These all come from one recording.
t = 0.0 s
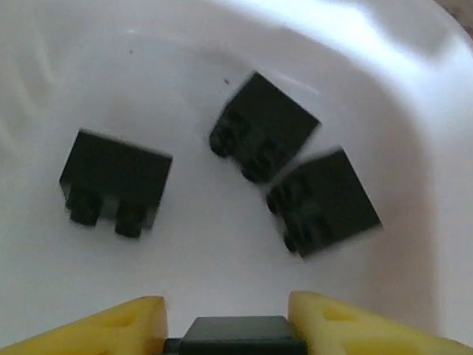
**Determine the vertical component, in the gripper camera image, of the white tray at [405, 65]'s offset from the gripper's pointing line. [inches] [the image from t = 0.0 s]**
up by 0.9

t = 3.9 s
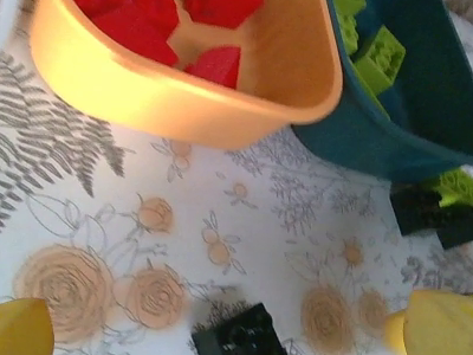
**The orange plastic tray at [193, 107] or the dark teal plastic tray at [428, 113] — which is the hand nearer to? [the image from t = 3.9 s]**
orange plastic tray

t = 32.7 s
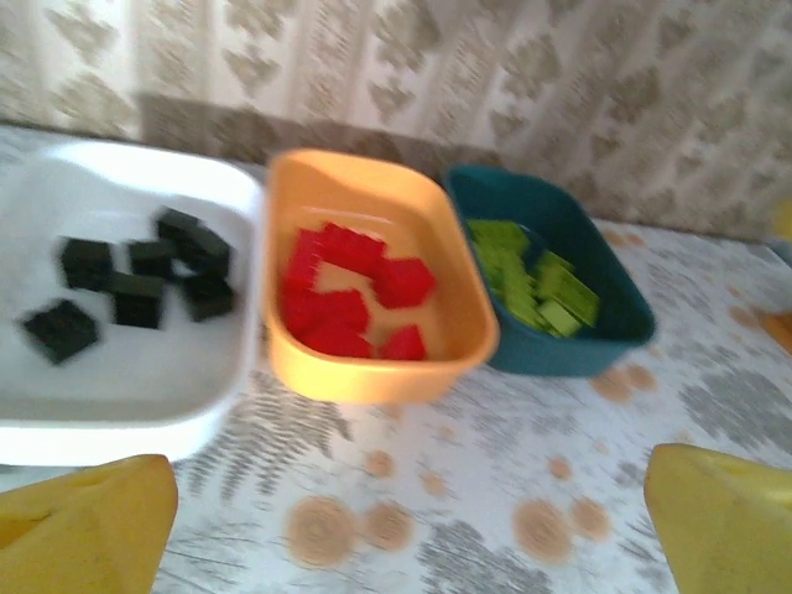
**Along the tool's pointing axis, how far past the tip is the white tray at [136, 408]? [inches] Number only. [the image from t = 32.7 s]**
6.5

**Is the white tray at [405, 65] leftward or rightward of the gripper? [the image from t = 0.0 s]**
right

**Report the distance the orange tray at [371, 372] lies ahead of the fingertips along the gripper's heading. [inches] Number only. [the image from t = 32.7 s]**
6.9

